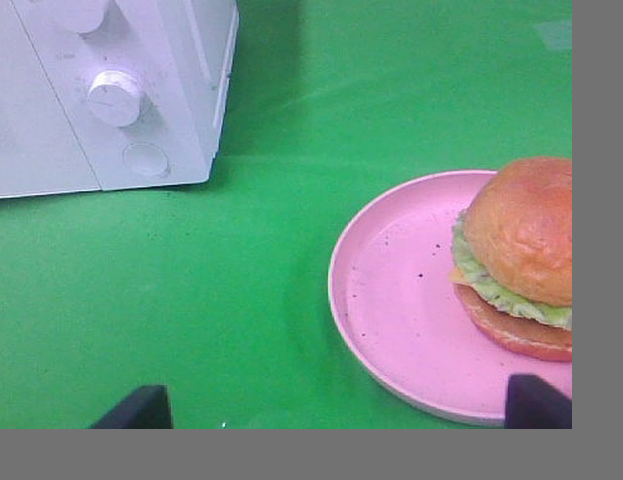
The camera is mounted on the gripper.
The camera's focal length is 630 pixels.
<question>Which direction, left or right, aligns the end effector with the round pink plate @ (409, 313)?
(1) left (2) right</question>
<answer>(2)</answer>
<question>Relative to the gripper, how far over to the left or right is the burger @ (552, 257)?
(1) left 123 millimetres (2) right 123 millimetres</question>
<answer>(2)</answer>
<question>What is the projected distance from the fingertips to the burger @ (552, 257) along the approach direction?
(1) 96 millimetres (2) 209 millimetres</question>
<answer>(2)</answer>
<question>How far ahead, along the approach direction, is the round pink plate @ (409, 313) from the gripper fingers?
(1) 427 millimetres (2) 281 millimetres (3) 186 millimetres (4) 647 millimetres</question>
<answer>(2)</answer>
